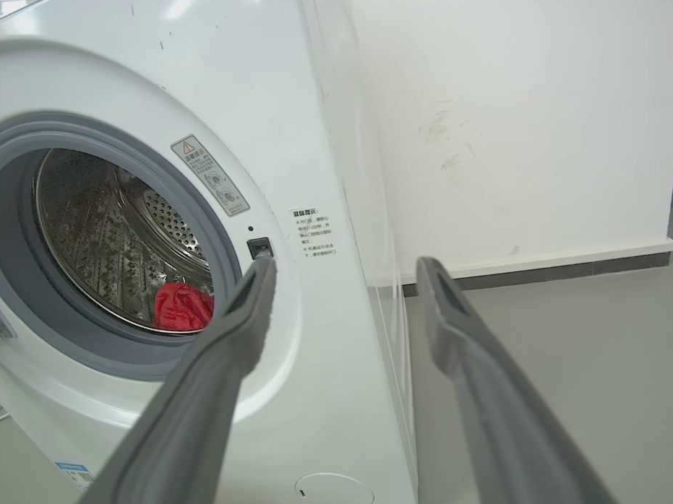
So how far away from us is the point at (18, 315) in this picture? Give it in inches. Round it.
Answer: 19 in
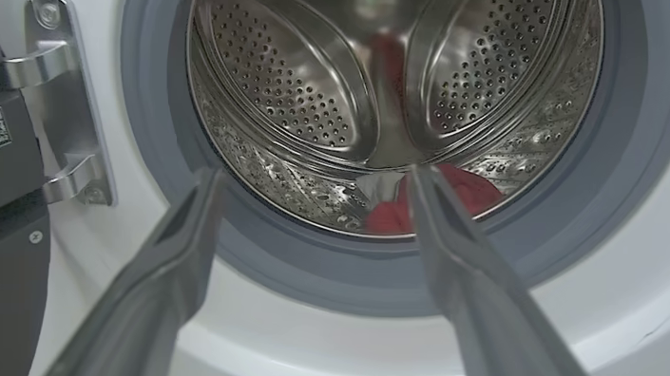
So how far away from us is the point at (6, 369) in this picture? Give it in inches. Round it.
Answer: 11 in
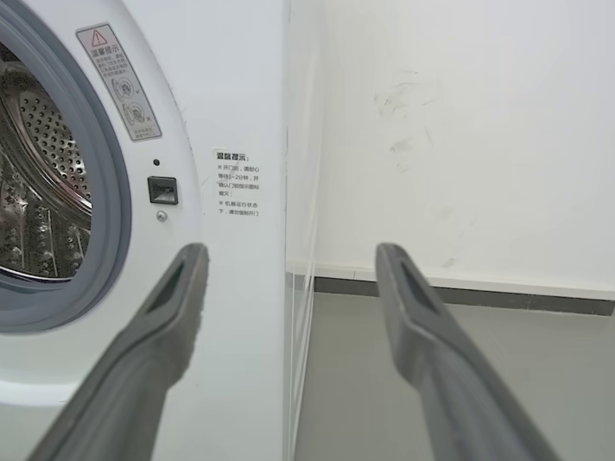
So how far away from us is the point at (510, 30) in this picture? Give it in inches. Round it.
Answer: 31 in
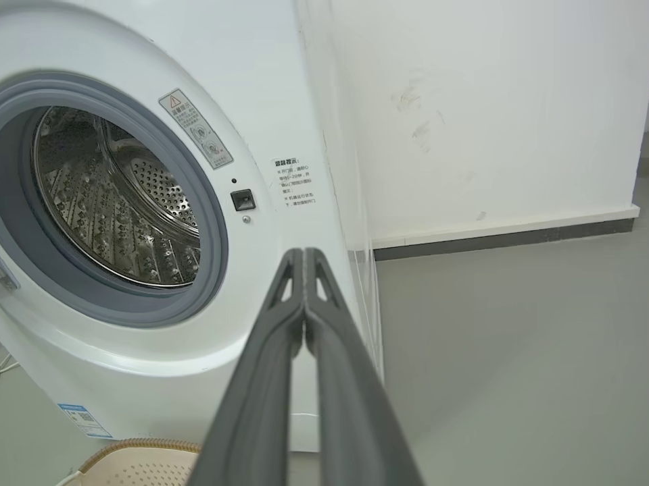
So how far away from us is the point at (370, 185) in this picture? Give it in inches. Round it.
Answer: 38 in
